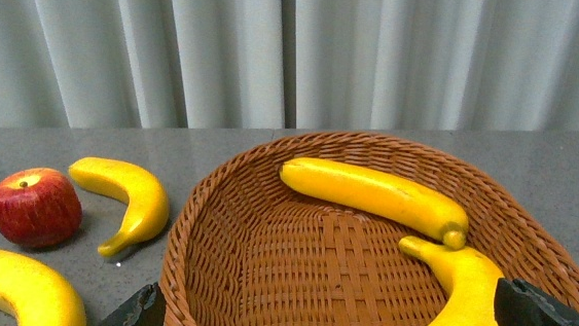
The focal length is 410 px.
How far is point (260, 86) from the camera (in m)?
0.629
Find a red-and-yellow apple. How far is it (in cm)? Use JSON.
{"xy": [35, 210], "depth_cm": 34.7}
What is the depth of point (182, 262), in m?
0.254
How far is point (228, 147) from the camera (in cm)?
57.5
